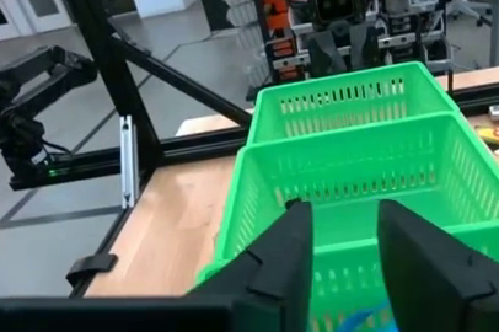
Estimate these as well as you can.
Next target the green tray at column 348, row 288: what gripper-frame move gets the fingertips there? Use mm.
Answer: Right by 11 millimetres, then down by 78 millimetres, then forward by 63 millimetres
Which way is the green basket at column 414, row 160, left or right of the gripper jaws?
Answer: Right
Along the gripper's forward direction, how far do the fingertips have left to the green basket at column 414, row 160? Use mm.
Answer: 170 millimetres
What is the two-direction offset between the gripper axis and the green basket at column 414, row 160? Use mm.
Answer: Right by 68 millimetres, then down by 54 millimetres
